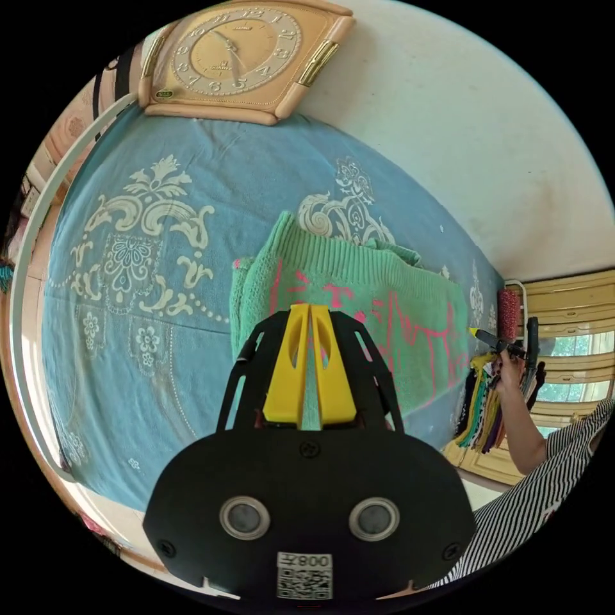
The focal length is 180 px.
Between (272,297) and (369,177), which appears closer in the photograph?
(272,297)

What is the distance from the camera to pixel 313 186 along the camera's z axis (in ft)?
1.001

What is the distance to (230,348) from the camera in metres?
0.243

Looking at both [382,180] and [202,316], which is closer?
[202,316]

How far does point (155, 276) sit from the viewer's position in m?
0.201

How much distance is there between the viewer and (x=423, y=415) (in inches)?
16.40

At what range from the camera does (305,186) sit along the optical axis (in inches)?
11.75

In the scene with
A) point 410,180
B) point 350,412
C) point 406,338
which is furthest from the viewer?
point 410,180

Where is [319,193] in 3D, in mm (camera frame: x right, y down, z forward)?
(20, -235, 311)

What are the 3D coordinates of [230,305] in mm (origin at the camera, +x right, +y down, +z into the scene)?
(-111, -10, 238)

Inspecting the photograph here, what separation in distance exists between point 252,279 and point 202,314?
94mm

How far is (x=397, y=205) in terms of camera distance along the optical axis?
0.404m

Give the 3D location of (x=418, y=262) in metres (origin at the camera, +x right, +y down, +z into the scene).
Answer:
(0.252, -0.117, 0.366)

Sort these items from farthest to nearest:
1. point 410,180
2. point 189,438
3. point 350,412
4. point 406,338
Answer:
1. point 410,180
2. point 406,338
3. point 189,438
4. point 350,412

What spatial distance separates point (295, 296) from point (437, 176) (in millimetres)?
673

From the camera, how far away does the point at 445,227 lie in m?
0.523

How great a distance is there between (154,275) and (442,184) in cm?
85.7

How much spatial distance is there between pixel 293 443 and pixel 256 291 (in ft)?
0.600

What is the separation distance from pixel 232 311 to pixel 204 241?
11.7 cm

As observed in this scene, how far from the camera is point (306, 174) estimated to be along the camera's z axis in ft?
0.982

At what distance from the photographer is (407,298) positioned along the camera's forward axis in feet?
1.105

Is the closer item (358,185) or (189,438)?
(189,438)

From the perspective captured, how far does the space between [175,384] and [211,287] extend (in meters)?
0.153
